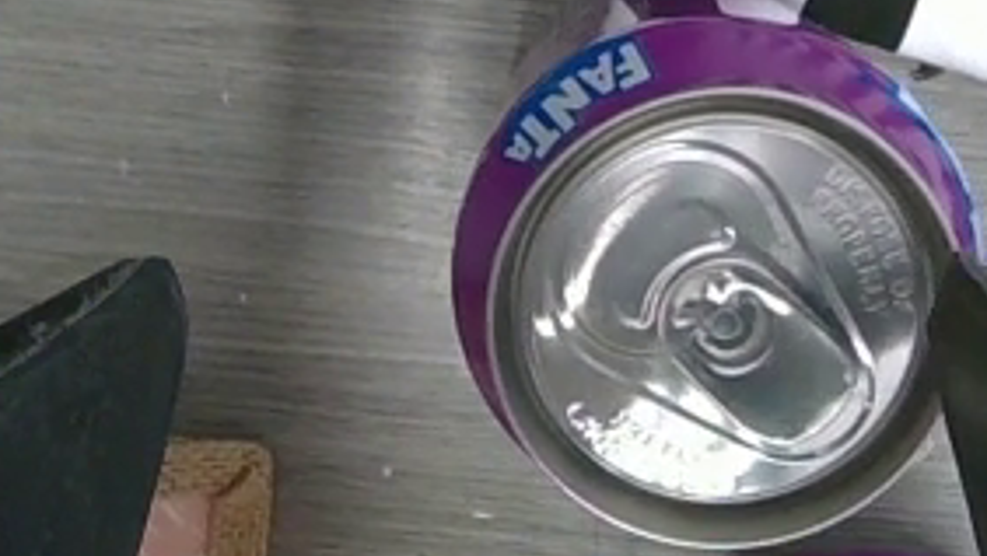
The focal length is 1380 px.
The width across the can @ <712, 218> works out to 2.2 inches.
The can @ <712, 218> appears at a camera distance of 6.0 inches.
